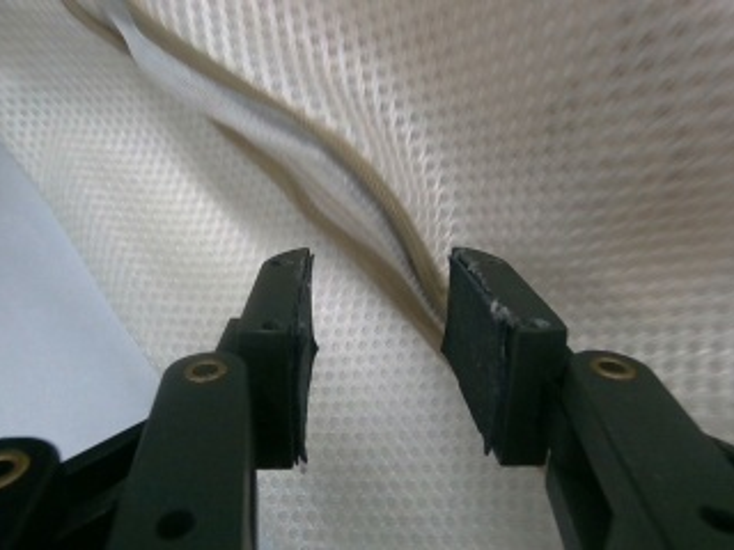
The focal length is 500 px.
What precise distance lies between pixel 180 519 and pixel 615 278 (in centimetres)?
11.3

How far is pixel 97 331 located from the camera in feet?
0.514

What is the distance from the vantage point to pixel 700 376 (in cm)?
9.8

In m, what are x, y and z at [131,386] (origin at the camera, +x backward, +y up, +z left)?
(-0.148, -0.034, 0.071)

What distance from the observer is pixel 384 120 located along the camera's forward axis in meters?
0.138

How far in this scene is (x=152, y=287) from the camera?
151 mm

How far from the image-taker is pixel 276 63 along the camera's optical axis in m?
0.134

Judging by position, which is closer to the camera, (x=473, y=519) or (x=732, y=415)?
(x=732, y=415)

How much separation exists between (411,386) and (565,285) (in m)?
0.044

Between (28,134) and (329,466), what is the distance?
15.4 centimetres

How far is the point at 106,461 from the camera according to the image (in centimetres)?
6.5

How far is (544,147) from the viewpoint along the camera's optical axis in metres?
0.129

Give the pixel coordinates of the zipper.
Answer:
[326, 193]

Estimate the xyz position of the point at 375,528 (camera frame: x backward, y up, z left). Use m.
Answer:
(-0.121, -0.062, -0.002)

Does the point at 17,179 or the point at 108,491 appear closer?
the point at 108,491

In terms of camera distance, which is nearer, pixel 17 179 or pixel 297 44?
pixel 297 44

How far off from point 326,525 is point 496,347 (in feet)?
0.244

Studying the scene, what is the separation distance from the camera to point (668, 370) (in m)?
0.101
